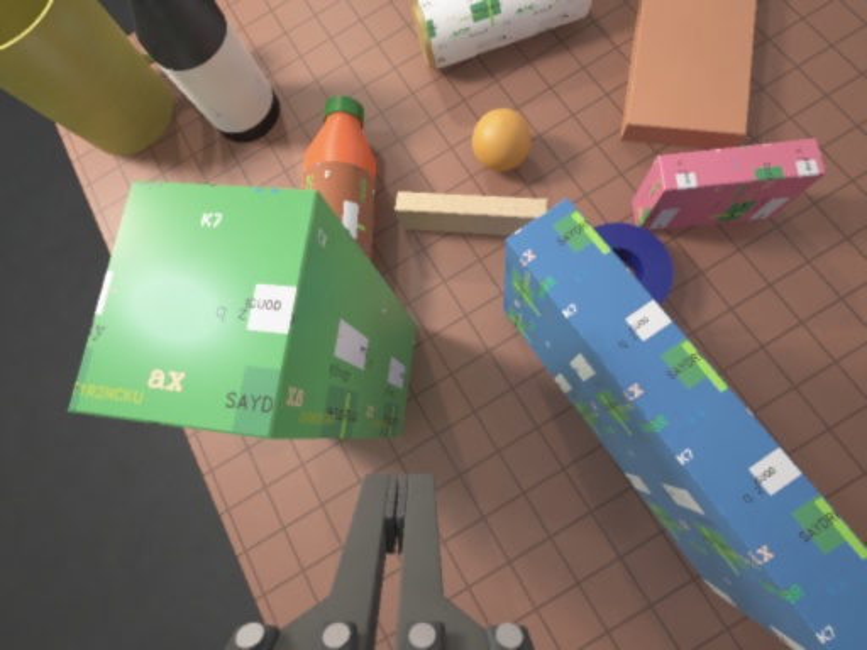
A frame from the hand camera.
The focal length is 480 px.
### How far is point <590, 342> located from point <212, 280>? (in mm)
roughly 148 millimetres

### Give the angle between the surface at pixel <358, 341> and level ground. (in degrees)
roughly 90 degrees

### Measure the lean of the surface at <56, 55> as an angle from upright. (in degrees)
roughly 2 degrees

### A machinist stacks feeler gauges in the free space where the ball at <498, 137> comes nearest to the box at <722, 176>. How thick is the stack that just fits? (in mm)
roughly 82 millimetres

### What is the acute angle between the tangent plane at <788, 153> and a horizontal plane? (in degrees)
roughly 0 degrees

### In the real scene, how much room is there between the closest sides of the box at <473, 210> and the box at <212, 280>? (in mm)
roughly 74 millimetres

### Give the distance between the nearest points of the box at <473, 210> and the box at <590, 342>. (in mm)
roughly 36 millimetres

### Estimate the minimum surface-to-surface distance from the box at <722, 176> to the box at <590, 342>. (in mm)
roughly 77 millimetres

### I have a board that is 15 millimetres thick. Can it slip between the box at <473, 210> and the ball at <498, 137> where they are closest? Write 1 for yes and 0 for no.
1

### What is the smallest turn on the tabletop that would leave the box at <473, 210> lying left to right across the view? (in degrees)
roughly 7 degrees

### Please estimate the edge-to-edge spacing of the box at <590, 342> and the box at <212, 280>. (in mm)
roughly 64 millimetres

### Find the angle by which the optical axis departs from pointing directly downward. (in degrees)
roughly 15 degrees

